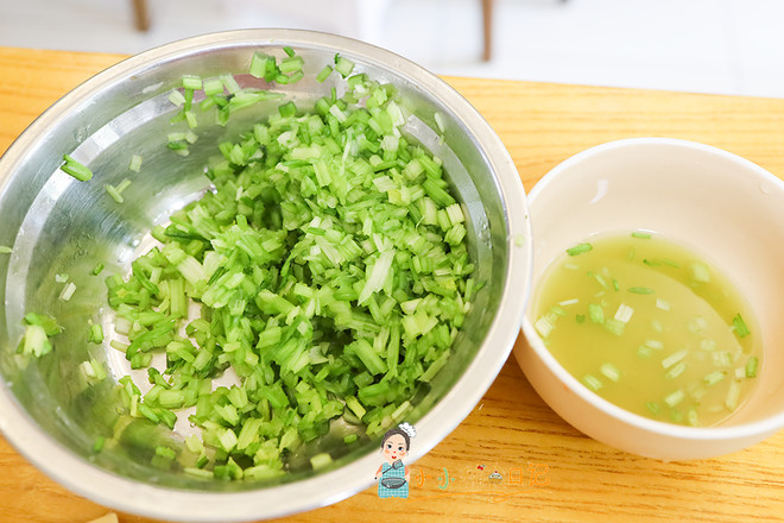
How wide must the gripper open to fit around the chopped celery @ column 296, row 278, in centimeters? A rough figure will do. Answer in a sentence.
The width across the chopped celery @ column 296, row 278 works out to 18 cm.
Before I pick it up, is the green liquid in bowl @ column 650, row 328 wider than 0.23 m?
No.
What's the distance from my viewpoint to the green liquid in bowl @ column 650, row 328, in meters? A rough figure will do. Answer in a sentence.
The camera is separated from the green liquid in bowl @ column 650, row 328 by 0.44 m.
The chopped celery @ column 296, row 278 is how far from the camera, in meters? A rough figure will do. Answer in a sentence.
The camera sees the chopped celery @ column 296, row 278 at a depth of 0.44 m.
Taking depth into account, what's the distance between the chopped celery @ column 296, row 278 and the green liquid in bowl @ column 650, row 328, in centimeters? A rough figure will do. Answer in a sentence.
The distance of the chopped celery @ column 296, row 278 from the green liquid in bowl @ column 650, row 328 is about 15 cm.
